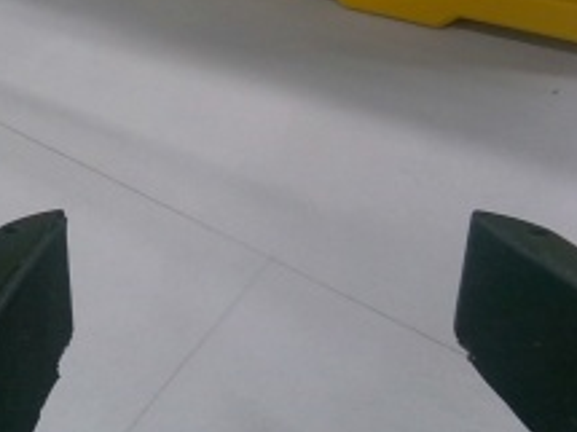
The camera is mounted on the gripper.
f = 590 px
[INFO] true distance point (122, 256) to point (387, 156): 10.6 centimetres.
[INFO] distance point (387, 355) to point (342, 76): 13.5 centimetres.
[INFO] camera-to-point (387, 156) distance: 22.9 centimetres.
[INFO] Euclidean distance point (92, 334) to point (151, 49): 16.2 centimetres.
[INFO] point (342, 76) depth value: 26.3 centimetres.
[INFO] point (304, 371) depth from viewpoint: 17.3 centimetres.
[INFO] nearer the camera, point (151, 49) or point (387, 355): Point (387, 355).
